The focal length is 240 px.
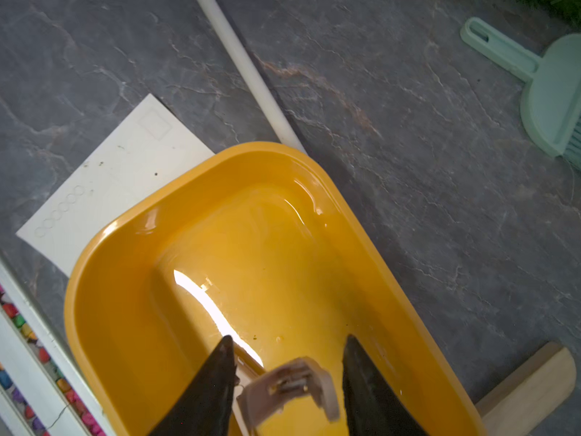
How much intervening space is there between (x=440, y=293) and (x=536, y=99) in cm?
19.2

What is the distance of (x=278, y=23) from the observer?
0.220 m

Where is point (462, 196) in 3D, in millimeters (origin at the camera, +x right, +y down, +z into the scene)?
(154, -18, 222)

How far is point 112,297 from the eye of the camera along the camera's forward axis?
5.93 inches

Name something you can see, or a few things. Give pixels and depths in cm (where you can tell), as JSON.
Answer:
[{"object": "yellow tray", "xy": [94, 263], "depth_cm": 13.4}, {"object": "pale clothespin", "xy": [289, 388]}]

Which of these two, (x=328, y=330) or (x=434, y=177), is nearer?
(x=328, y=330)

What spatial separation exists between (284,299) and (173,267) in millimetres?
91

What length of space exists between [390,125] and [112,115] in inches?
9.50

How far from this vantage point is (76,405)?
7.36 inches

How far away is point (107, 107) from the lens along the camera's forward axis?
0.201m

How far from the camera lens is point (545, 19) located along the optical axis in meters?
0.244

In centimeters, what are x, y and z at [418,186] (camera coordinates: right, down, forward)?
(11.4, -2.7, 21.9)

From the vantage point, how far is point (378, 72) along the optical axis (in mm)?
224

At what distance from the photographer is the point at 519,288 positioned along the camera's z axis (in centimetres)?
22.0

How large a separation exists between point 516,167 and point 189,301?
0.310 m

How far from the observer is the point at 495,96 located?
232mm
